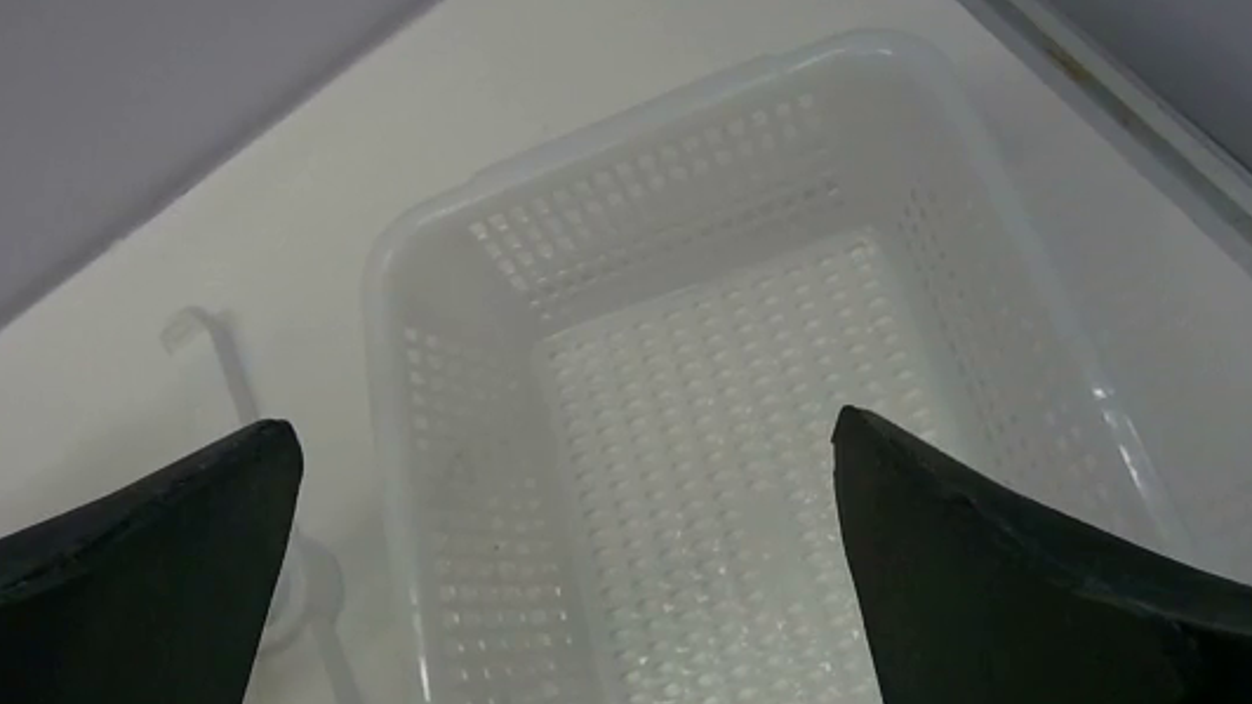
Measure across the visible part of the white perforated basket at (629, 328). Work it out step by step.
Actual size ≈ 26.4 cm
Edges: (390, 516), (1123, 420)
Apparent size = sqrt((1123 - 390)^2 + (516 - 420)^2) = 739 px
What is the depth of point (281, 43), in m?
0.577
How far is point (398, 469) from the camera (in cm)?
37.5
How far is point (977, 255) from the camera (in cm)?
35.4
